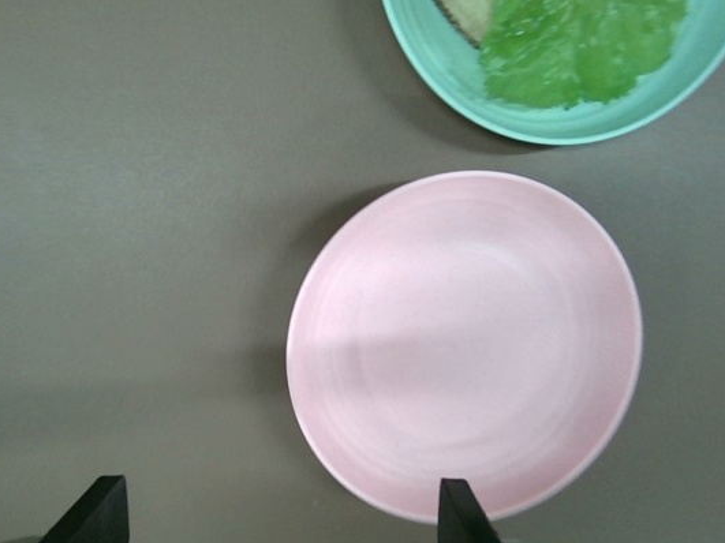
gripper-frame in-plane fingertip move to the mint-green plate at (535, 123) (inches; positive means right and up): +5, +6
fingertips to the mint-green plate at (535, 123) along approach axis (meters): 0.14
